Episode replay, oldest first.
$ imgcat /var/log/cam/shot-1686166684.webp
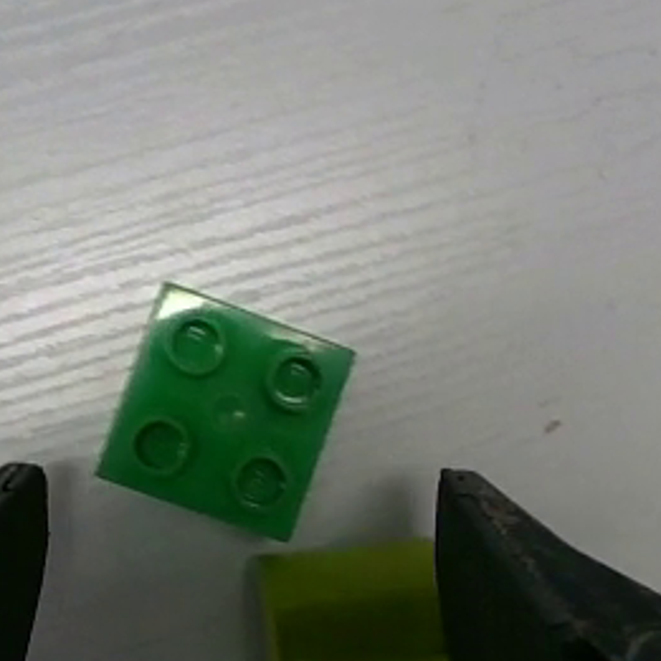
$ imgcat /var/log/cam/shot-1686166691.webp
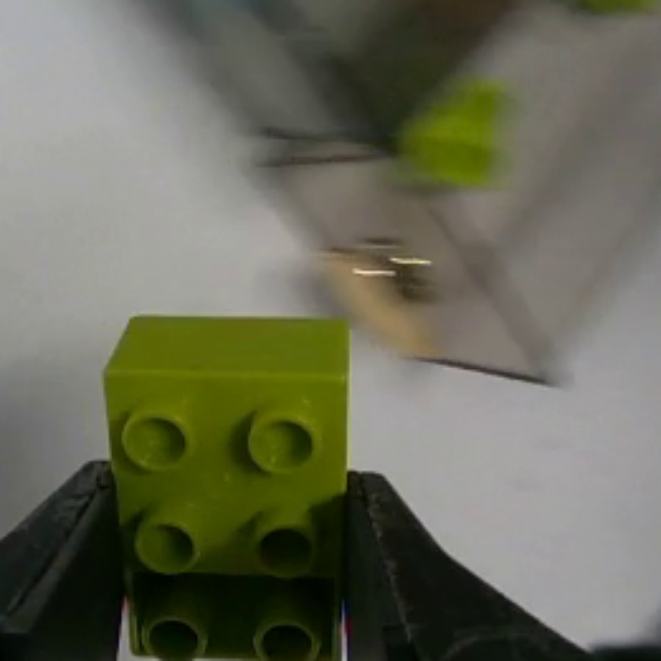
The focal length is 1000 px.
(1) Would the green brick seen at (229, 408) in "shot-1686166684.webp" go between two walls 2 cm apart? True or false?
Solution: False.
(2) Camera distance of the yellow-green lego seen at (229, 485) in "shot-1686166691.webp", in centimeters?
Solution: About 13.2 cm.
